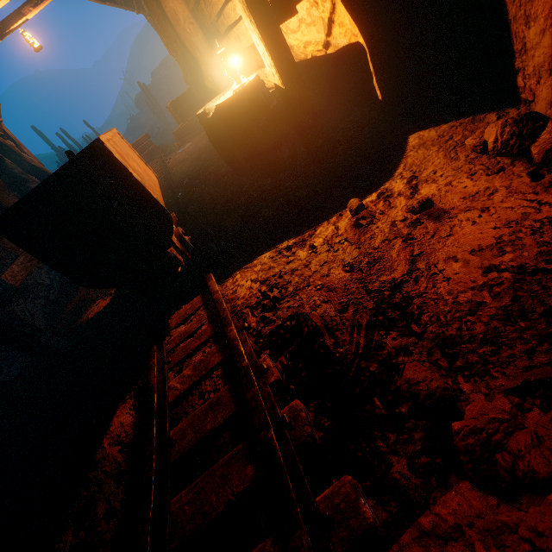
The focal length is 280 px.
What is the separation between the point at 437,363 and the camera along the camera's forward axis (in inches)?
51.9

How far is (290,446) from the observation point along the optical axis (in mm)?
1241

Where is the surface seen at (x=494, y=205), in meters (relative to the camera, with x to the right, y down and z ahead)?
(1.35, -0.44, 1.71)

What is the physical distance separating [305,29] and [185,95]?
6406mm

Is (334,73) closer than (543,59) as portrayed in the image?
No

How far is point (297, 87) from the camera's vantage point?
2.97 metres

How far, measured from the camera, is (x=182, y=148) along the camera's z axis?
28.6ft

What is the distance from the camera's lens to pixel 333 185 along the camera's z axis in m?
2.81

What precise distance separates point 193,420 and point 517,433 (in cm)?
158

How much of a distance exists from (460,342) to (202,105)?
9.39 metres

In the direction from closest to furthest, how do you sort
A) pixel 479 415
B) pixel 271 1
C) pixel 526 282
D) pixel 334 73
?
pixel 479 415 → pixel 526 282 → pixel 271 1 → pixel 334 73

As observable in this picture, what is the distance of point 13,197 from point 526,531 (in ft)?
22.0

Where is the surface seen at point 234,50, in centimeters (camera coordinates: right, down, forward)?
(-61, -331, 405)

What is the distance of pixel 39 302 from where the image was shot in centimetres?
511

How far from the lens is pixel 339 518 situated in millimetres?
959

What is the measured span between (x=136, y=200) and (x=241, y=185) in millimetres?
2087

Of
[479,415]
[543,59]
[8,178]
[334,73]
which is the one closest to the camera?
[479,415]

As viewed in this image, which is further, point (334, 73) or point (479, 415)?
point (334, 73)

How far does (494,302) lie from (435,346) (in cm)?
36

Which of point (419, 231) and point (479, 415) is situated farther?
point (419, 231)

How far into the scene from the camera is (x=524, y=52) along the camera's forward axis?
72.0 inches

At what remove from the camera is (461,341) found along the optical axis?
130cm

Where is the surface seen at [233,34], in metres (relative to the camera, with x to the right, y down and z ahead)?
(-0.58, -3.26, 3.72)
